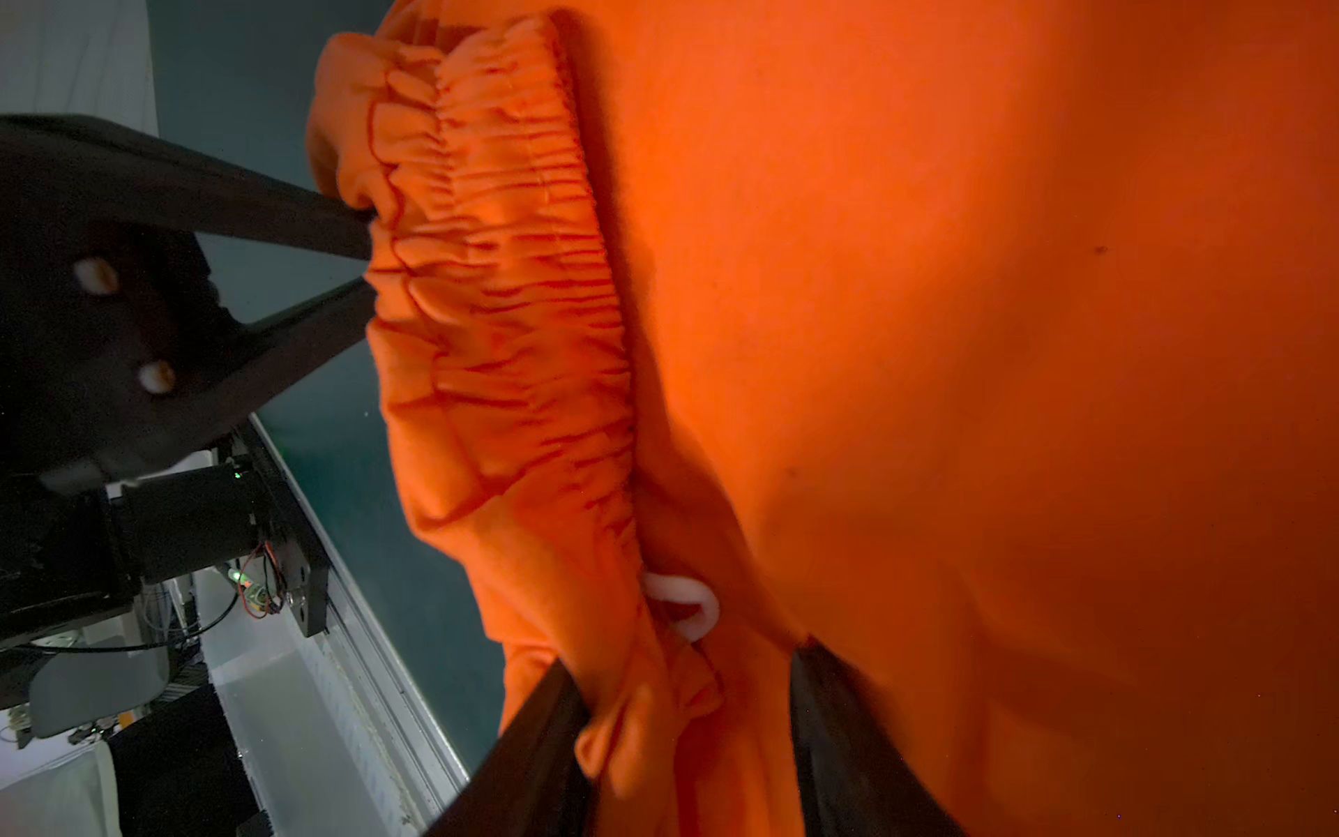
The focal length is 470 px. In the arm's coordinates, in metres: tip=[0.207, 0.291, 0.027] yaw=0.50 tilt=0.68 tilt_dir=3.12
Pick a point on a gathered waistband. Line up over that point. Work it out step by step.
Gathered waistband: pixel (507, 252)
Going straight down, the gripper lands at: (674, 682)
Offset right in the image ≈ -0.037 m
Offset up in the image ≈ 0.081 m
Image right, in the arm's axes = (cos(yaw), sin(yaw)) = (cos(0.50), sin(0.50)) = (0.878, 0.479)
Image up, in the arm's axes = (-sin(yaw), cos(yaw)) = (-0.479, 0.878)
Move = offset right × image right + offset up × image up = -0.037 × (0.878, 0.479) + 0.081 × (-0.479, 0.878) = (-0.071, 0.053) m
New position = tip + move = (0.207, 0.291) + (-0.071, 0.053) = (0.136, 0.344) m
Length of the move = √((-0.071)² + 0.053²) = 0.089 m
Already lined up (within 0.02 m)? 0.089 ≥ 0.02, so no
